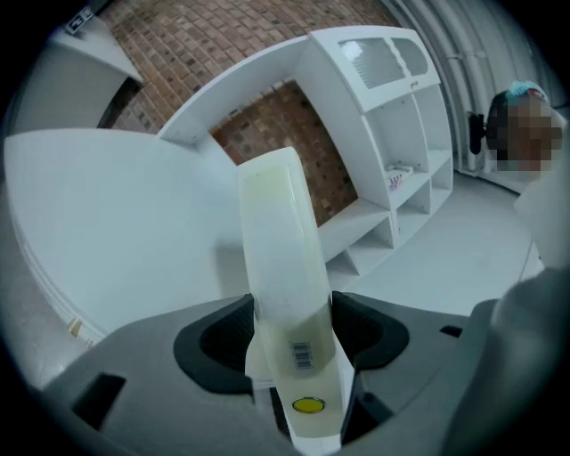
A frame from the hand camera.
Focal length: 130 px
Depth-wise, the point at (x=171, y=244) or the point at (x=275, y=311): which comes first? I'd say the point at (x=275, y=311).
Need to know how much deeper the point at (x=378, y=275) is than the point at (x=362, y=177). Answer in millimeters. Roughly is fine. Estimated 171mm.
Compute the depth of the point at (x=321, y=149) in camera coordinates. Answer in millimeters. Roughly is fine. Somewhere near 608mm.
